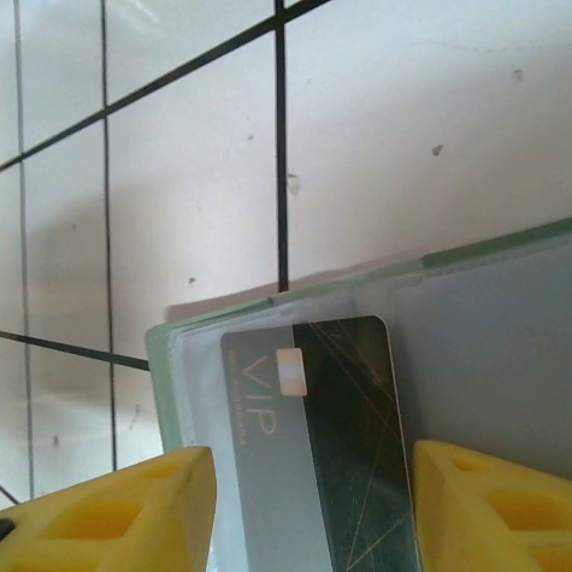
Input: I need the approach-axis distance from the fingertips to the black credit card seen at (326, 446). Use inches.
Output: 0.5 inches.
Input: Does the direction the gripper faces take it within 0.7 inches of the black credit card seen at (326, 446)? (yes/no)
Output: Yes.
